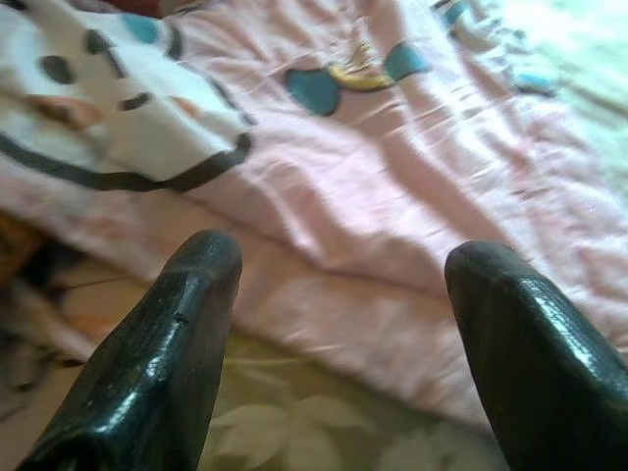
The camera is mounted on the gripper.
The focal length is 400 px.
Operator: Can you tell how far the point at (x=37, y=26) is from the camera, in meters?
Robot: The camera sees the point at (x=37, y=26) at a depth of 0.226 meters.
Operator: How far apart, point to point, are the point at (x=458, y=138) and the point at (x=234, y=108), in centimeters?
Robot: The direct distance between the point at (x=458, y=138) and the point at (x=234, y=108) works out to 16.5 centimeters.
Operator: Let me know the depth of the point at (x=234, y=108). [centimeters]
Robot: From the lens, the point at (x=234, y=108) is about 26.6 centimeters away.
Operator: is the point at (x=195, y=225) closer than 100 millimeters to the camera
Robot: No.
